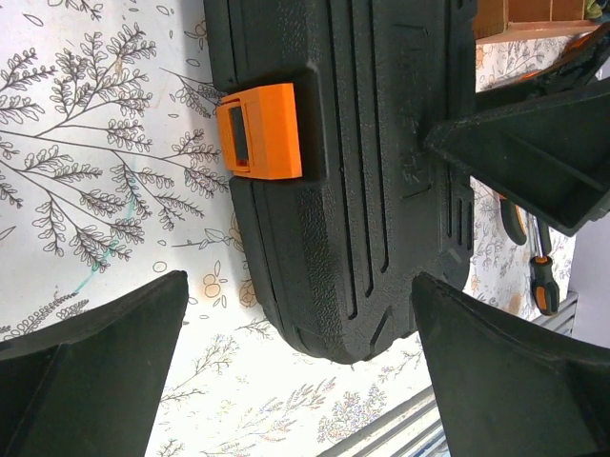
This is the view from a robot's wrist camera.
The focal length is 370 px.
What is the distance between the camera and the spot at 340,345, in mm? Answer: approximately 175mm
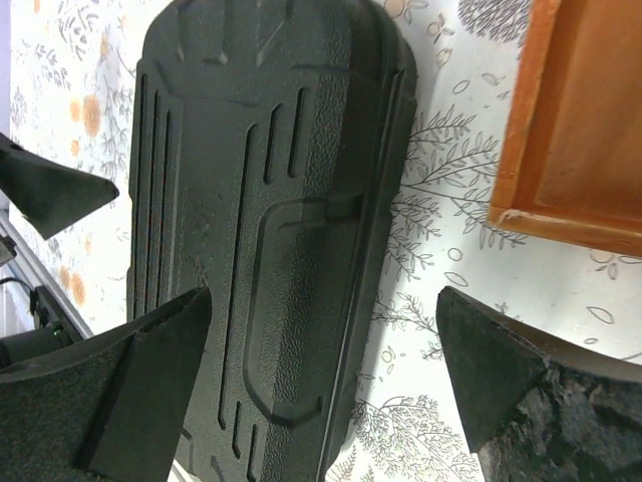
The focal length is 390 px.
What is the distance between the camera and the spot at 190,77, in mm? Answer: approximately 173mm
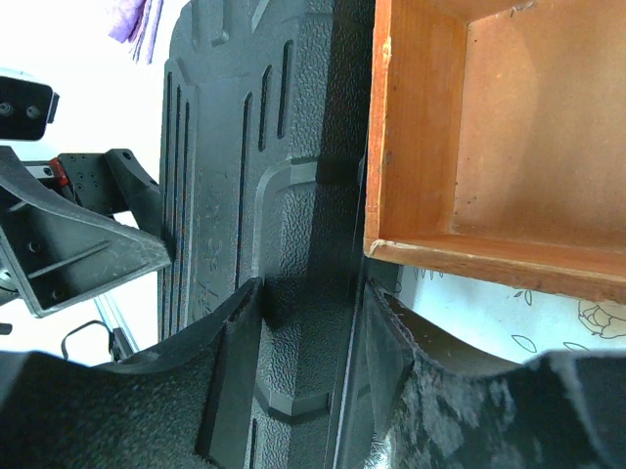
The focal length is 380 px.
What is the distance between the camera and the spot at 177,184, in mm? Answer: approximately 201mm
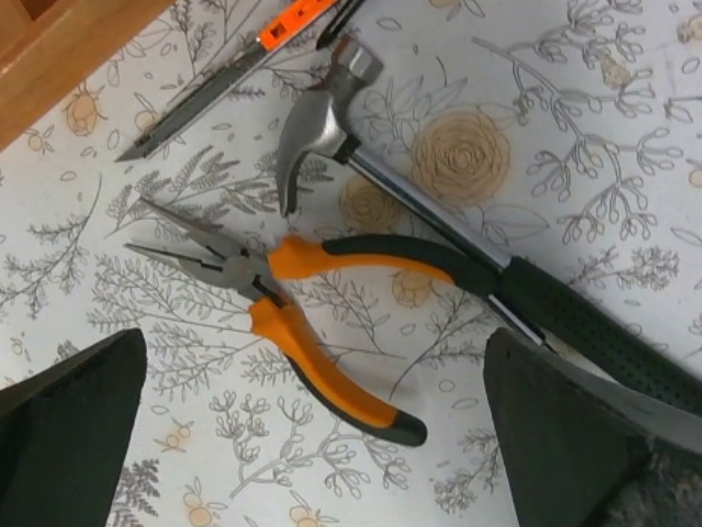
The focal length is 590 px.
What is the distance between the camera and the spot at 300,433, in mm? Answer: approximately 280mm
